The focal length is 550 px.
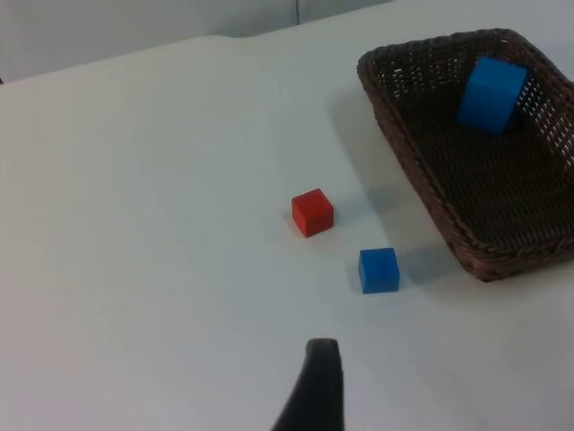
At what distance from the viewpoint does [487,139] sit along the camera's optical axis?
0.57 m

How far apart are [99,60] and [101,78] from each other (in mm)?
40

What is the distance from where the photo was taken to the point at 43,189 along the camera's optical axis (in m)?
0.56

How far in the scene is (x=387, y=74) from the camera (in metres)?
0.59

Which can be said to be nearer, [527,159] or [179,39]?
[527,159]

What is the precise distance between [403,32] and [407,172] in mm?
289

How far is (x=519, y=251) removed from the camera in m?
0.41

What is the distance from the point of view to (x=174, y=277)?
0.49m

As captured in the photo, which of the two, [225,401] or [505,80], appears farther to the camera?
[505,80]

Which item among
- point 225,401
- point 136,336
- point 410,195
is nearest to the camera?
point 225,401

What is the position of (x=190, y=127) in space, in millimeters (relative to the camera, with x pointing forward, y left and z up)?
(623, 113, 111)

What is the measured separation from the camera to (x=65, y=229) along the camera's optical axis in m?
0.53

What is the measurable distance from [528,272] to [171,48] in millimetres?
516

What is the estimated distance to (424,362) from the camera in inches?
16.81

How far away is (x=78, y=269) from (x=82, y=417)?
0.14 metres

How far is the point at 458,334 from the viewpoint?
442mm

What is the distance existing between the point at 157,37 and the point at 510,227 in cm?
49.9

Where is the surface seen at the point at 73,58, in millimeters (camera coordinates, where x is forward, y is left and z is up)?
(700, 273, 210)

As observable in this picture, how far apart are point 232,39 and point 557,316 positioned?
1.709 ft

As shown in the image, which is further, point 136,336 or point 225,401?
point 136,336

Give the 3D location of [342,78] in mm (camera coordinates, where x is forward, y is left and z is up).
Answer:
(672, -63, 179)

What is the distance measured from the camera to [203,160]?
1.923ft

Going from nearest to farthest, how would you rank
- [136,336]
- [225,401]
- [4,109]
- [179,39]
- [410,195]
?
[225,401] < [136,336] < [410,195] < [4,109] < [179,39]
